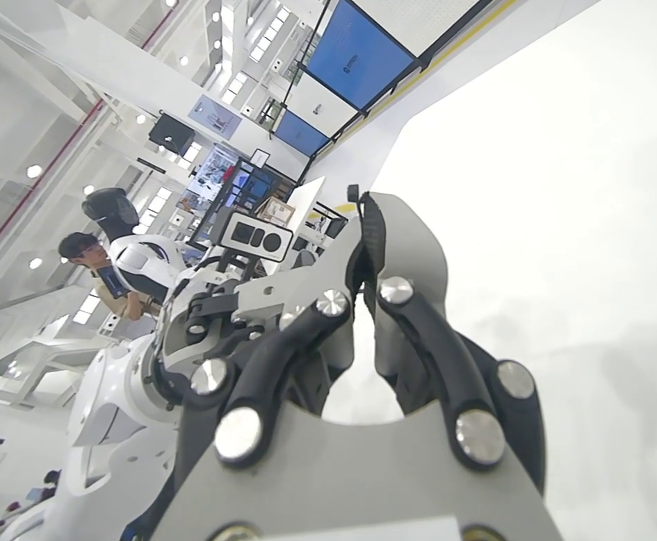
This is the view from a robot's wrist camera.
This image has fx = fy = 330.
<question>Could you work out the distance between the surface at x=181, y=5 and the surface at x=319, y=0?</question>
<answer>about 2.21 metres</answer>
<question>Distance of the surface at x=35, y=87 from the lens?</question>
<answer>about 4.23 metres</answer>
<question>From the surface at x=514, y=229, how far is the surface at x=541, y=271?</question>
<answer>about 0.05 metres</answer>
<question>i need the depth for the surface at x=656, y=302</question>
<answer>about 0.16 metres</answer>
<question>Please tell me the depth of the surface at x=14, y=299 as seen from the camera.</question>
<answer>about 5.89 metres</answer>
<question>In this picture, how far from the camera is the surface at x=541, y=271?</question>
<answer>about 0.23 metres</answer>
<question>what's the real distance the surface at x=14, y=299 to the surface at x=656, y=302</question>
<answer>about 7.72 metres</answer>
